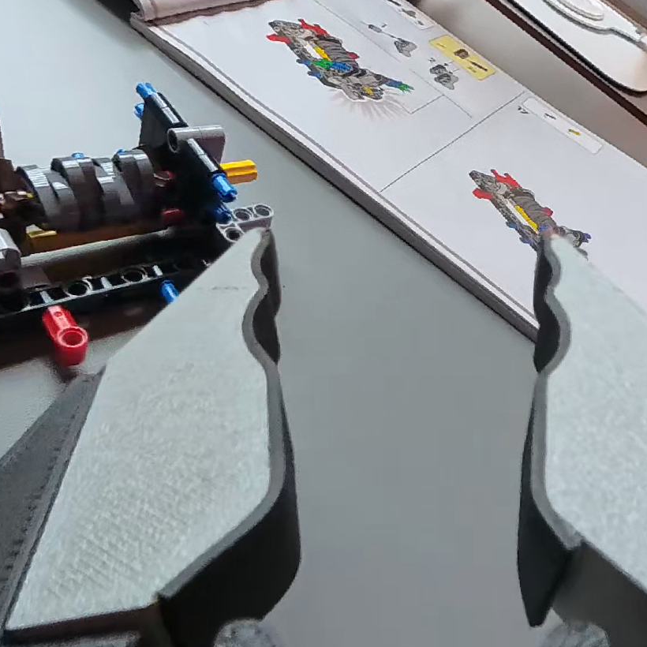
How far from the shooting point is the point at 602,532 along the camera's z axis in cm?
6.7

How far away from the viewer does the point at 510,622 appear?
0.177 meters

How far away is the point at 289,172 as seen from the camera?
26.9 centimetres

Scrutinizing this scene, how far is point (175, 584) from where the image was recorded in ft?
0.223

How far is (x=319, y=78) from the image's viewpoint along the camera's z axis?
0.309 m

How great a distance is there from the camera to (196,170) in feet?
0.653

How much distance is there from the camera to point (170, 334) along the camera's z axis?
105 millimetres
